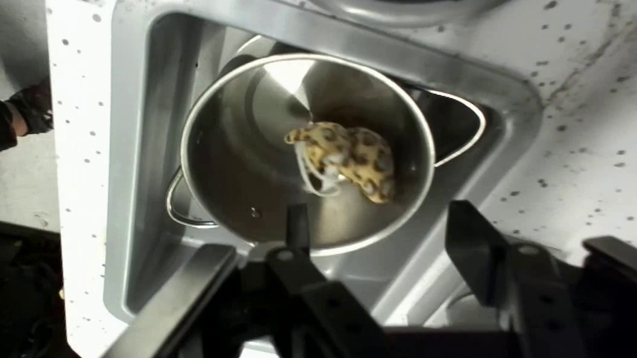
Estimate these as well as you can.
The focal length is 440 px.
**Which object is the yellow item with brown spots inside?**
The metal pot.

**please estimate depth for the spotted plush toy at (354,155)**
Measured from the camera, the spotted plush toy at (354,155) is 226mm away.

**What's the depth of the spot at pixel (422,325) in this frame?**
The spot at pixel (422,325) is at a depth of 92mm.

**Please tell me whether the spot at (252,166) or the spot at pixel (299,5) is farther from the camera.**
Of the spot at (252,166) and the spot at pixel (299,5), the more distant from the viewpoint is the spot at (252,166).

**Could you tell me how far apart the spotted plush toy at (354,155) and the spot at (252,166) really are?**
A straight line from the spotted plush toy at (354,155) to the spot at (252,166) would be 64mm long.

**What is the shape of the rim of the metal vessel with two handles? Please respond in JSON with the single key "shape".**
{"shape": "round"}

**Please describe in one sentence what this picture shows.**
A view from above a dark gripper shows a yellow item with brown spots lying inside a shiny metal pot, which sits in a grey sink set into a speckled countertop.

